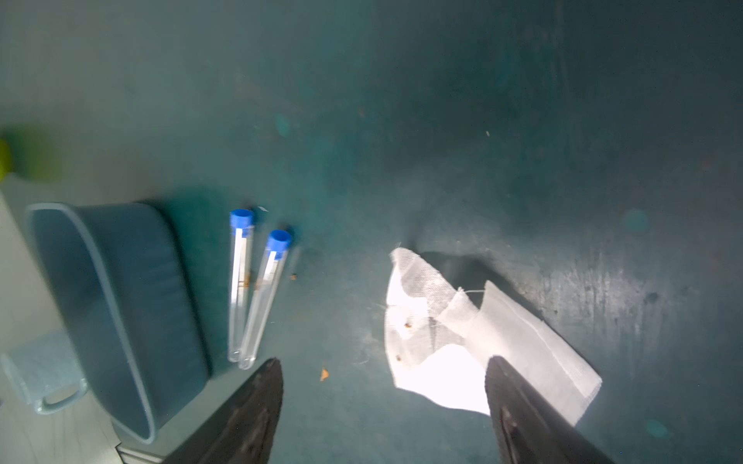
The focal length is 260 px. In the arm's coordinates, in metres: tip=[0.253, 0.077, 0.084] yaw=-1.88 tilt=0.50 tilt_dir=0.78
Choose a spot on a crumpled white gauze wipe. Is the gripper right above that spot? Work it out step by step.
Crumpled white gauze wipe: at (461, 334)
Where the gripper would land: (434, 285)
Gap right in the picture ~ 0.019 m
Gap up in the picture ~ -0.022 m
Picture right, in the arm's axes = (cos(yaw), sin(yaw)) = (cos(-1.88), sin(-1.88)) = (-0.304, -0.953)
Picture up, in the arm's axes = (-sin(yaw), cos(yaw)) = (0.953, -0.304)
Move = gap right * picture right + gap up * picture up = 0.019 * (-0.304, -0.953) + (-0.022) * (0.953, -0.304) = (-0.027, -0.011) m
Goal = tip + move = (0.253, 0.077) + (-0.027, -0.011) = (0.226, 0.066) m
Distance to move = sqrt((-0.027)**2 + (-0.011)**2) = 0.029 m
Lined up (within 0.02 m)? 0.029 >= 0.02, so no
